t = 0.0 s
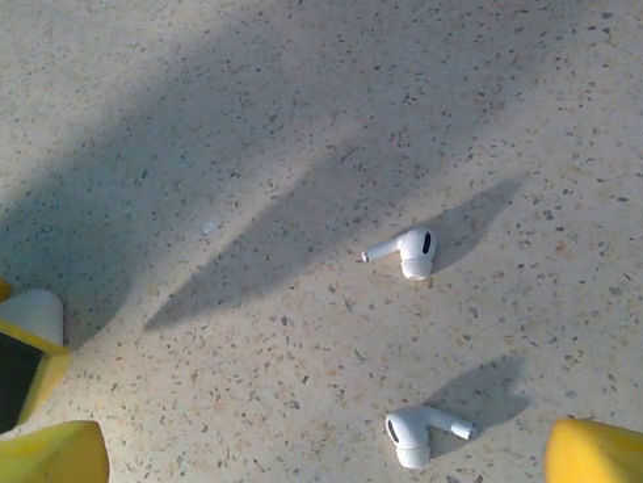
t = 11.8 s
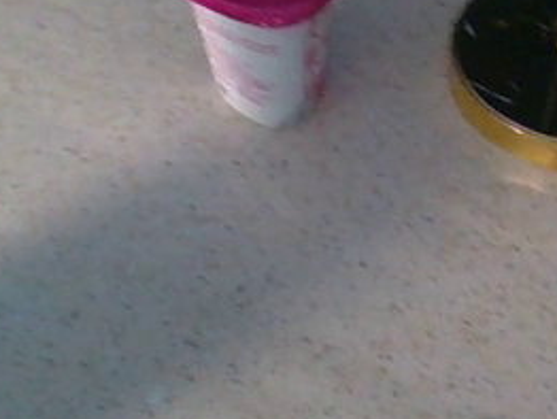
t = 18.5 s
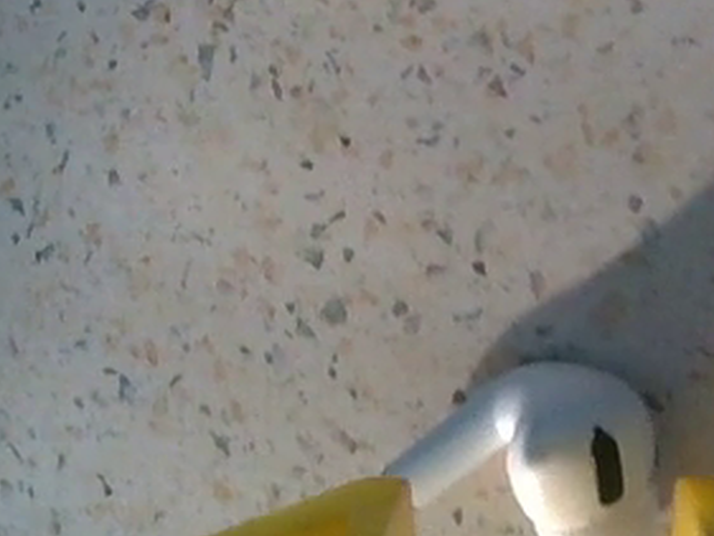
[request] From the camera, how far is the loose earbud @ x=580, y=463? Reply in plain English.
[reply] Roughly 9.5 cm.
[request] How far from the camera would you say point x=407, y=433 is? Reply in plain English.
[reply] It's roughly 12.2 cm from the lens.
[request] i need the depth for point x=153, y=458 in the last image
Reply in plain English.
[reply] That's 14.5 cm.
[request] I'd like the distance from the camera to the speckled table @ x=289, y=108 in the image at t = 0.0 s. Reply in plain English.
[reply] That's 28.8 cm.
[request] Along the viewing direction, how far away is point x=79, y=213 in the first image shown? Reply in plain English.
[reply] Somewhere near 31.5 cm.
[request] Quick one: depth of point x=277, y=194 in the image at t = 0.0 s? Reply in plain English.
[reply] I'd estimate 26.8 cm.
